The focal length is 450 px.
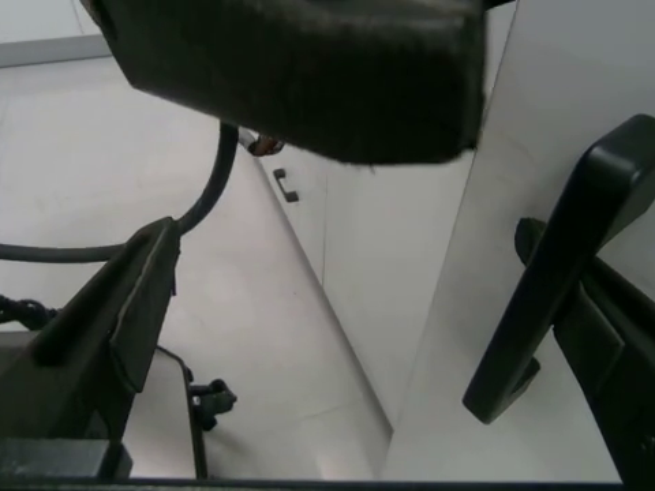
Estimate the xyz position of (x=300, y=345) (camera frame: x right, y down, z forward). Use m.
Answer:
(-0.054, 0.194, 0.856)

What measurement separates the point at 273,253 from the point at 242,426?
411 millimetres

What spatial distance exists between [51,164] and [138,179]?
29.4cm

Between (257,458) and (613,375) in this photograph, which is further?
(257,458)

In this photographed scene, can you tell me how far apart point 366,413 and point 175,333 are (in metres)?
0.401

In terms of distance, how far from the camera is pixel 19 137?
138.7 centimetres

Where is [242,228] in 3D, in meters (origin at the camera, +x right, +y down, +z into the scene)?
(-0.215, -0.042, 1.093)

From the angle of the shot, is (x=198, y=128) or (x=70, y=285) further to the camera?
(x=198, y=128)

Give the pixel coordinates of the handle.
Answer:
(565, 273)

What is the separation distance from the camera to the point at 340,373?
2.679ft

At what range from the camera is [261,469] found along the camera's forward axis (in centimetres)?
69.2

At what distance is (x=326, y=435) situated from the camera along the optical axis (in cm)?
73.2

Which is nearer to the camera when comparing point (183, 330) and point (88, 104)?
point (183, 330)

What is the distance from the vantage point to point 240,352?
840 millimetres

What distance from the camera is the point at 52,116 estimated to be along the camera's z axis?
1482mm

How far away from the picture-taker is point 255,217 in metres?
1.124

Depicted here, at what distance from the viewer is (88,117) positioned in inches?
58.13

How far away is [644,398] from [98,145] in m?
1.527
